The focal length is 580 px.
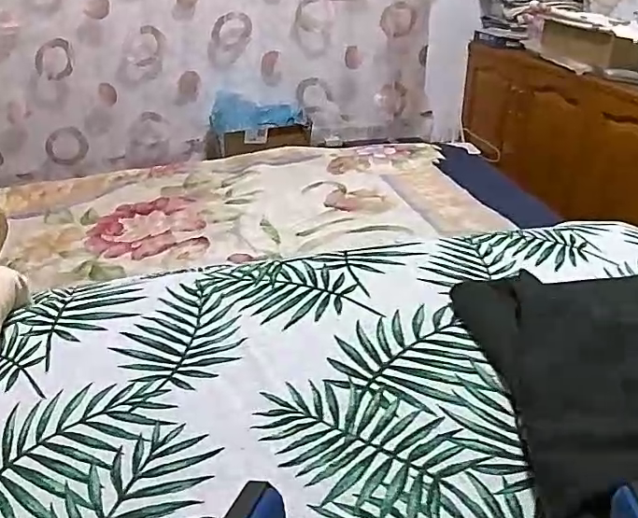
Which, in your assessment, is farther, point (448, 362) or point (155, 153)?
point (155, 153)

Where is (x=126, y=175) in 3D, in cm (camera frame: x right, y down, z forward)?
(-47.6, -21.2, 136.0)

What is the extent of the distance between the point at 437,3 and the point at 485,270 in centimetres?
194.6

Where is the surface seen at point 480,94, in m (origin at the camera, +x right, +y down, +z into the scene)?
(0.599, -0.655, 2.135)

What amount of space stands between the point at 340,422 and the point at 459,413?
56mm

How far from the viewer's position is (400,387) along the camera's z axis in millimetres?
276

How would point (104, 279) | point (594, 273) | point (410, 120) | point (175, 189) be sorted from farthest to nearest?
point (410, 120), point (175, 189), point (104, 279), point (594, 273)

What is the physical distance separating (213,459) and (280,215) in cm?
88.7

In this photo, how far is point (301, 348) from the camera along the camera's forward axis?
307mm

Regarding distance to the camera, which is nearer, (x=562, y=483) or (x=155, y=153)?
(x=562, y=483)

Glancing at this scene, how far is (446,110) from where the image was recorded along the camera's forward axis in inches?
87.83

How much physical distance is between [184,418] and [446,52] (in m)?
2.13

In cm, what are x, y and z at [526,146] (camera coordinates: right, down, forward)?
(70.0, -40.9, 189.7)

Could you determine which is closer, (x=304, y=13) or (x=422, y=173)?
(x=422, y=173)

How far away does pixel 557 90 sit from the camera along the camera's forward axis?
170.3 centimetres

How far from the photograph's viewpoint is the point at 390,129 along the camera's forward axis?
2176 mm

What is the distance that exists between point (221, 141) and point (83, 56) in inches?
23.31

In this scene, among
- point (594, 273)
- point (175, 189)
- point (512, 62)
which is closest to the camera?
point (594, 273)

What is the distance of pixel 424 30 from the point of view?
2020 mm

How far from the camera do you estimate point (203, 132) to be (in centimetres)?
201.1

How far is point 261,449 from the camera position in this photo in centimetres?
24.3

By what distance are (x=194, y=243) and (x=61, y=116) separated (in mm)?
1171

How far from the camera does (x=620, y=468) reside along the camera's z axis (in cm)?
20.3
